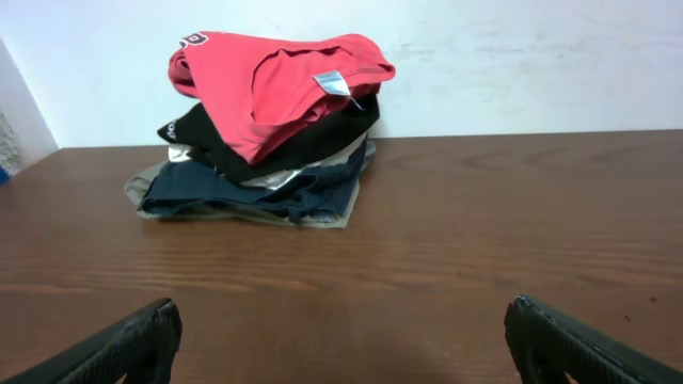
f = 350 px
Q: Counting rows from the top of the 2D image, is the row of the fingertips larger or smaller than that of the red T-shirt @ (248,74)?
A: The row number is larger for the fingertips.
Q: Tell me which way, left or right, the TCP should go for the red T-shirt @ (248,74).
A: Left, as far as I can tell.
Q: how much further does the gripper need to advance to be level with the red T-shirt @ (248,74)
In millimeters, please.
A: It's 307 millimeters.
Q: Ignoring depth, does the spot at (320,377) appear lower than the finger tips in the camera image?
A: Yes.
